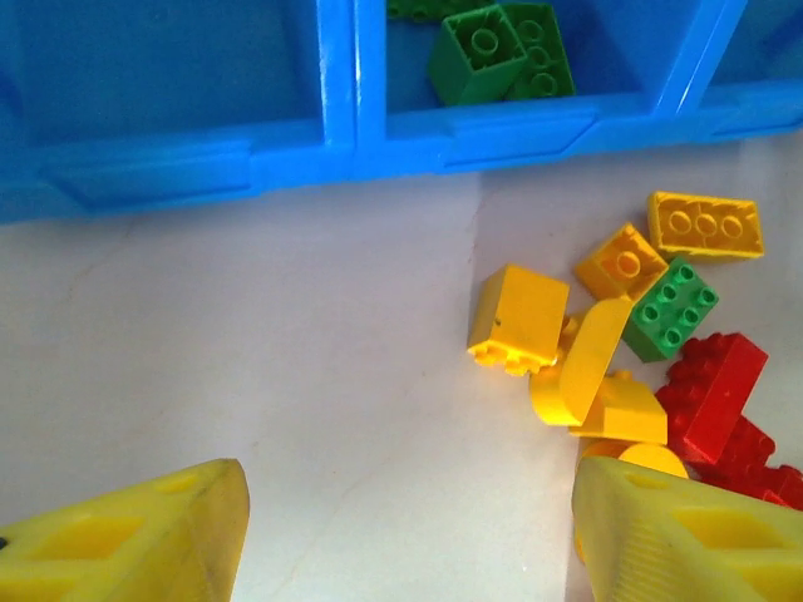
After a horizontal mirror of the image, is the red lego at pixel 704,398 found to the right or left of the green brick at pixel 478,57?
left
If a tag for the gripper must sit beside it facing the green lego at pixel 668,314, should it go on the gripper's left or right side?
right
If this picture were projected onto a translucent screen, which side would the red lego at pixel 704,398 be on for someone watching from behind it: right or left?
left
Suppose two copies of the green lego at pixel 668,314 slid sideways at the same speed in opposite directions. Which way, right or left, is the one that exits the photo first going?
right
